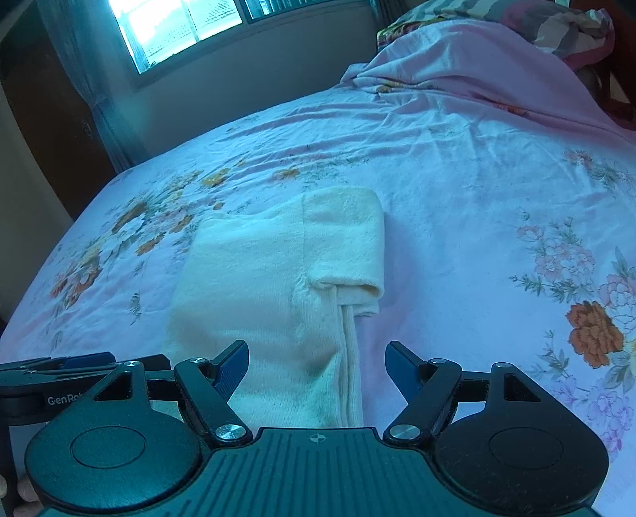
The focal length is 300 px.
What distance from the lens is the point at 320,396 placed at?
0.634 feet

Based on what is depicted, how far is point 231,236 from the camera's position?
1.016ft

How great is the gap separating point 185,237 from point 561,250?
50.0 centimetres

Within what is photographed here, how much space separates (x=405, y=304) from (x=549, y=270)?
145 millimetres

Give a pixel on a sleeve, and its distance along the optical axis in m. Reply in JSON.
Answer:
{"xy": [346, 238], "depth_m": 0.272}

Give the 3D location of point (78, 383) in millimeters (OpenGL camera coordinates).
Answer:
(-129, -59, -113)

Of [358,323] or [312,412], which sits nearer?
[312,412]

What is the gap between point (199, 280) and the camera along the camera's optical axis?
27.5 cm

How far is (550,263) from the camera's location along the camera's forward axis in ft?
0.709

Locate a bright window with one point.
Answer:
(186, 28)

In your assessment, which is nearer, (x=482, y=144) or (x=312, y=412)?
(x=312, y=412)

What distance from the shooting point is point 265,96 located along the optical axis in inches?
60.48

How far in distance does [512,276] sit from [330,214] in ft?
0.631

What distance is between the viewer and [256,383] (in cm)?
22.1

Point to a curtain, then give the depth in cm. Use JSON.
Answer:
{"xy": [99, 99], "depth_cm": 129.5}

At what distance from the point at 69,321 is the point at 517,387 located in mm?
605

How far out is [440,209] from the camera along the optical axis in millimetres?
305

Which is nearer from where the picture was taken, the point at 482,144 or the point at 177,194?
the point at 482,144

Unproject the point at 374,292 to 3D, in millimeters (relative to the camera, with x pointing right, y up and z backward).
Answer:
(44, -14, -228)

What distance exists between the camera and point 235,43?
131.7 centimetres
